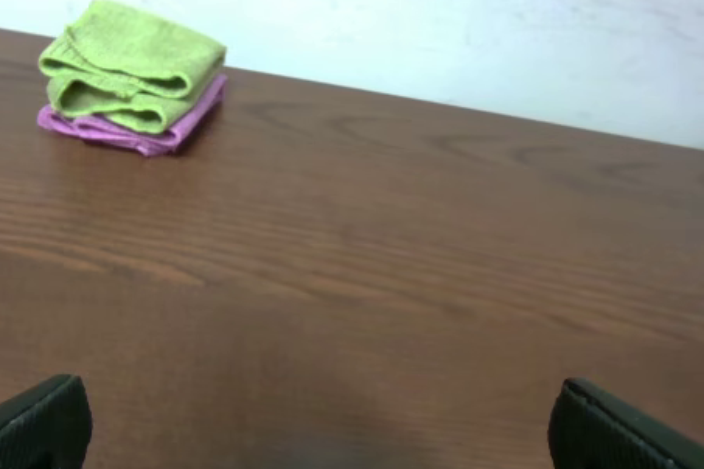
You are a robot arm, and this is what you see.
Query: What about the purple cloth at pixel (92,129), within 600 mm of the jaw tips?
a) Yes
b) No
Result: a
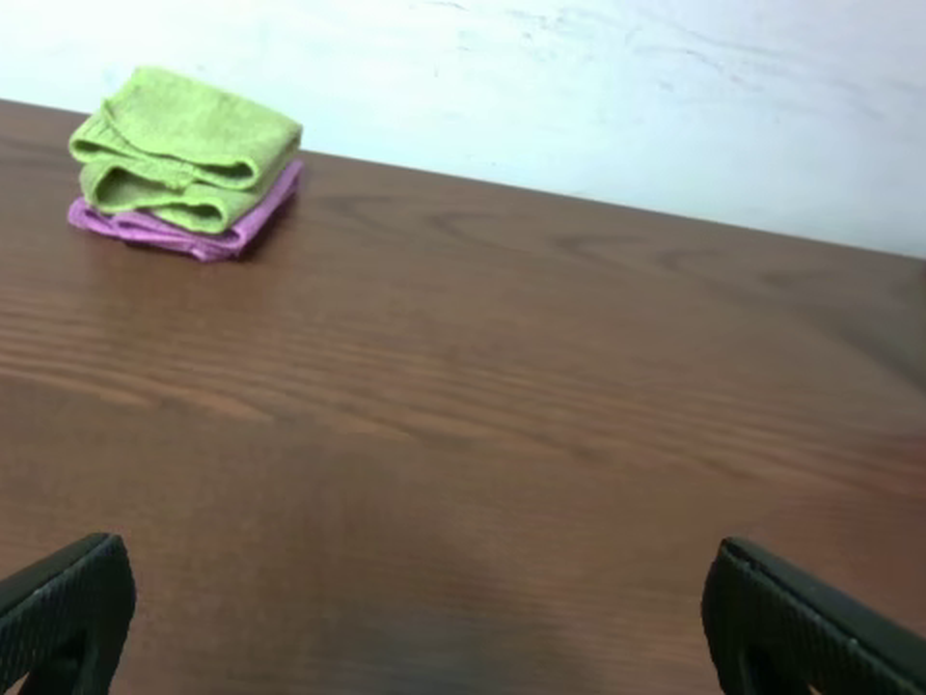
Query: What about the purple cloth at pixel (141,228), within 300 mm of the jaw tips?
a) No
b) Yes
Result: a
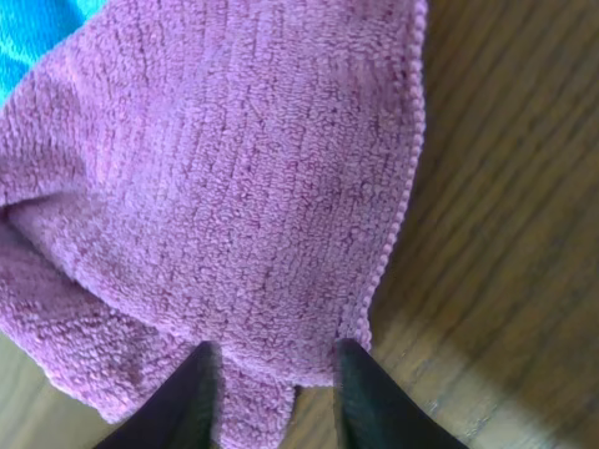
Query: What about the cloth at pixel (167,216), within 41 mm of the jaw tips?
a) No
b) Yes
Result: a
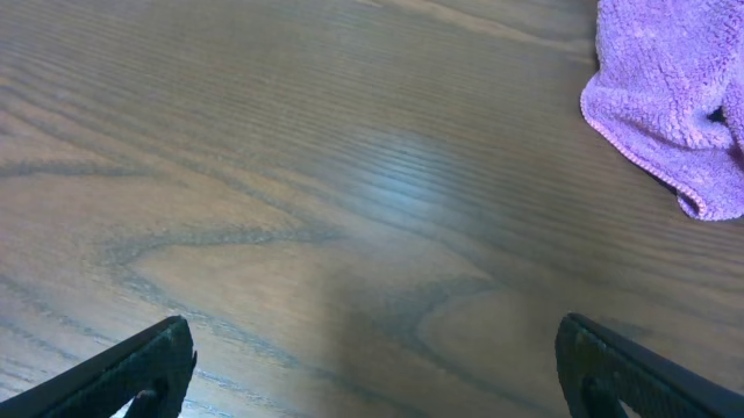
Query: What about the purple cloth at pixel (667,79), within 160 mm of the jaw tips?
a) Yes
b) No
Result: b
